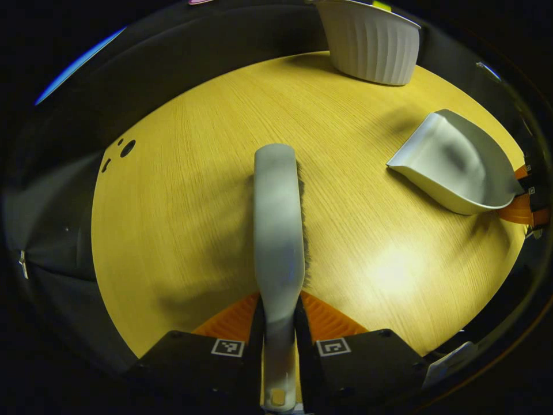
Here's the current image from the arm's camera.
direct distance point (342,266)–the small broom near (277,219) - 9 cm
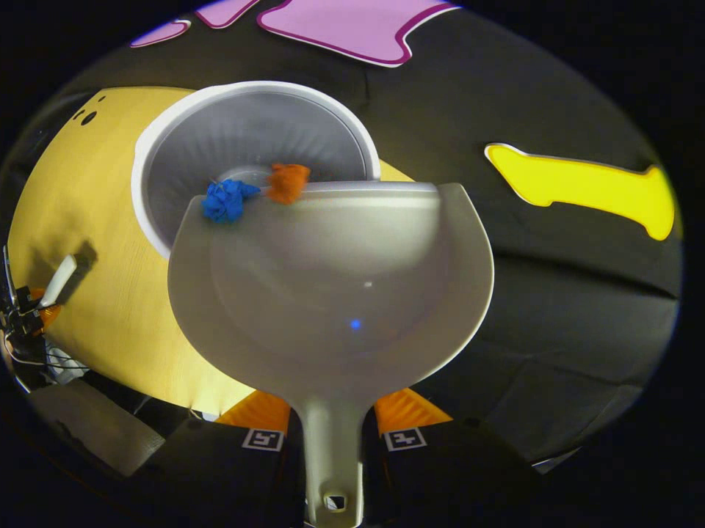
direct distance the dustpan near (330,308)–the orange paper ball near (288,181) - 11 cm
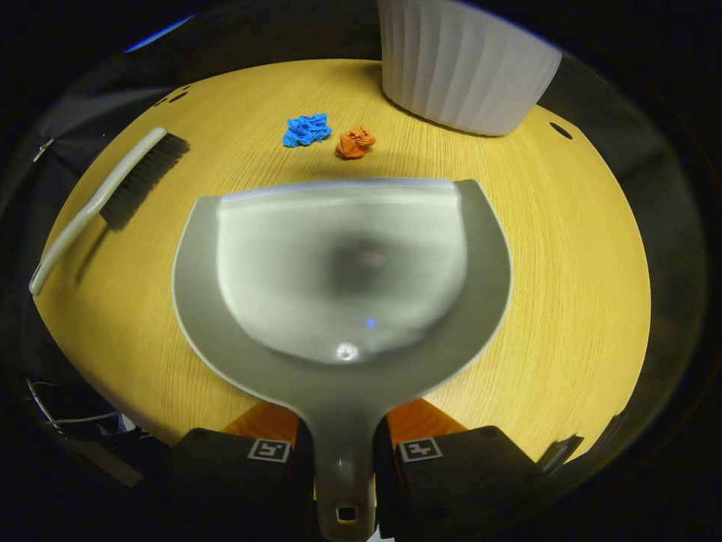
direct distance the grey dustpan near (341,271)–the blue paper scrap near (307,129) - 17 cm
